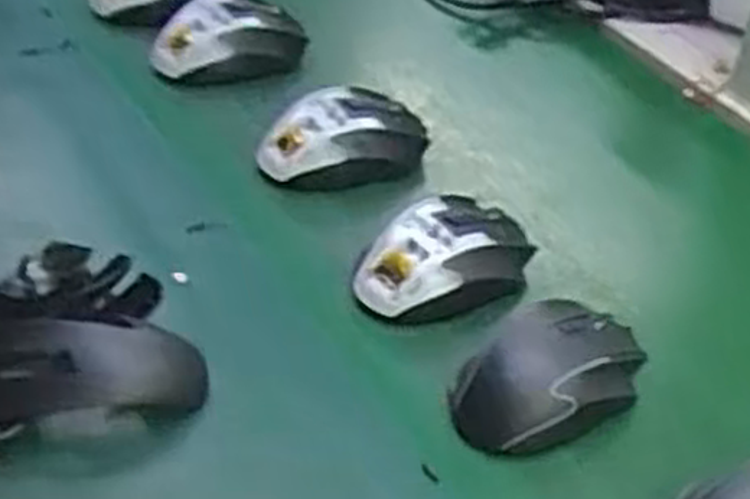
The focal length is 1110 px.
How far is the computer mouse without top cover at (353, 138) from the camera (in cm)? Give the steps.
Edges: (255, 158), (426, 128)
True size ≈ 11.7 cm
Size in the image = sqrt((426 - 255)^2 + (158 - 128)^2) = 174 px
Depth = focal length * true size / size in the image = 1110 * 11.7 / 174 = 74.6 cm
